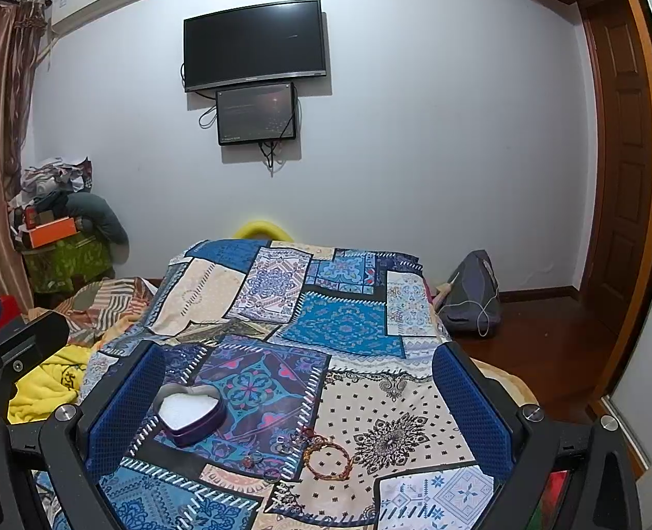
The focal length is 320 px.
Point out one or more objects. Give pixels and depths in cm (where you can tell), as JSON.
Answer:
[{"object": "grey bag", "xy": [473, 294], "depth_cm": 145.3}, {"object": "beaded bracelet", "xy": [327, 454]}, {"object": "wooden door", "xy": [625, 183]}]

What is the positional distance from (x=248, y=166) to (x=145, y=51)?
3.152 feet

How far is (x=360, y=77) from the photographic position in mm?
1359

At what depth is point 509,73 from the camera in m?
1.301

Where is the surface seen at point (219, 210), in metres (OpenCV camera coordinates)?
(-0.562, -0.292, 1.610)

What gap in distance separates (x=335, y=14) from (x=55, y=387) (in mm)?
1819

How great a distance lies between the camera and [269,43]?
123.6 cm

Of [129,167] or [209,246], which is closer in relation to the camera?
[209,246]

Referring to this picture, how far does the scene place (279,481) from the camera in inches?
11.81

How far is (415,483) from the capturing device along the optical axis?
25.9 centimetres

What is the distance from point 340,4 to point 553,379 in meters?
2.064

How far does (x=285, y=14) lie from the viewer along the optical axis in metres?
1.179

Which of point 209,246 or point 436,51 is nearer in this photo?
point 209,246

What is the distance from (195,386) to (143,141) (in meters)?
1.604

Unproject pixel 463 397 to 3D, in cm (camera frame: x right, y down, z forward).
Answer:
(4.5, 4.3, 9.0)

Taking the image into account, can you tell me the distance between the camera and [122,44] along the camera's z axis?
4.078 feet

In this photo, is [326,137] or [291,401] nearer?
[291,401]

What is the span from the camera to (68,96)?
132.5cm
